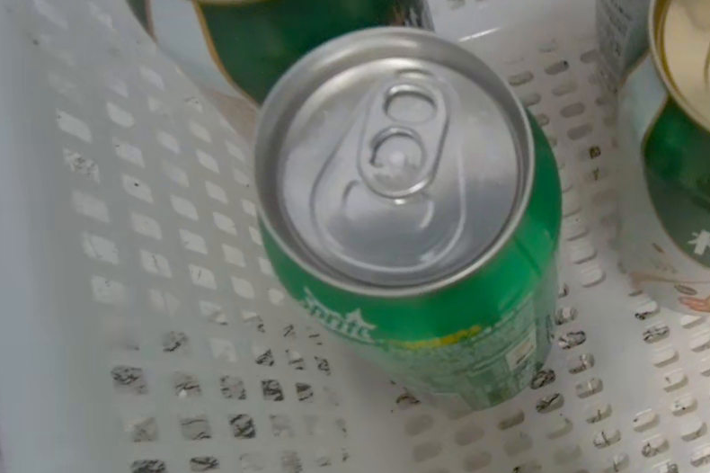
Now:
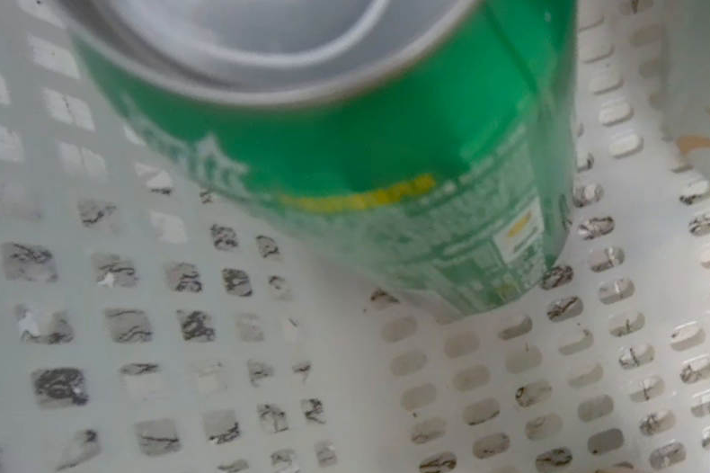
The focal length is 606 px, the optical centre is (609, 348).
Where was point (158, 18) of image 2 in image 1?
[336, 249]
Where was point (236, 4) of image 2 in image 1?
[379, 240]
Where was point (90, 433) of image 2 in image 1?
out of view
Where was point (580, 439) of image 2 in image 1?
out of view
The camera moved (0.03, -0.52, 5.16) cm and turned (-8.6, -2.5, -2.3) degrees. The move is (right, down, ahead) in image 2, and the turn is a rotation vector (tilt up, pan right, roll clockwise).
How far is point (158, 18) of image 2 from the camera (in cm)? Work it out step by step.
In image 1: (336, 249)
Lens distortion: small, but non-square pixels can throw off triangulation
Depth by eye ≈ 6.2 cm
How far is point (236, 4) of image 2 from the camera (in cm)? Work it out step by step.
In image 1: (379, 240)
Lens distortion: small, but non-square pixels can throw off triangulation
Depth by eye ≈ 6.3 cm
